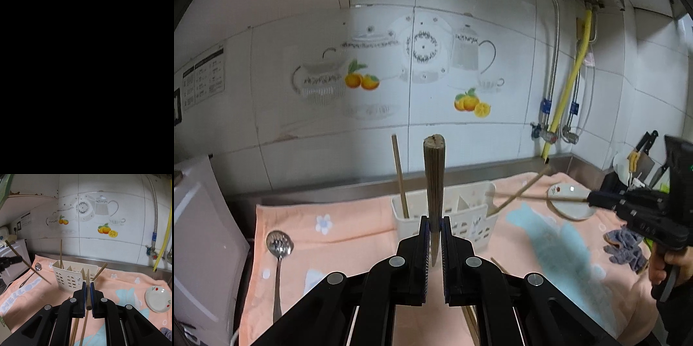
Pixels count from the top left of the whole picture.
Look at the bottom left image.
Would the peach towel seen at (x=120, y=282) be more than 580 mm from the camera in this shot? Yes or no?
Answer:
no
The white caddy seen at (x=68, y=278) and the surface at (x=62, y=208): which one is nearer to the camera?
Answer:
white caddy seen at (x=68, y=278)
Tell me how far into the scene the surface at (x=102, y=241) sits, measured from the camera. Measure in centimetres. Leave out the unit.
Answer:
40.0
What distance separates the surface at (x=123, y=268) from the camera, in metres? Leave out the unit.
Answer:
0.401
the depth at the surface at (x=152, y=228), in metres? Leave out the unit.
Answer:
0.277
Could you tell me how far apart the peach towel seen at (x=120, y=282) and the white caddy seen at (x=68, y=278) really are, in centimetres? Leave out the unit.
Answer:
29.0
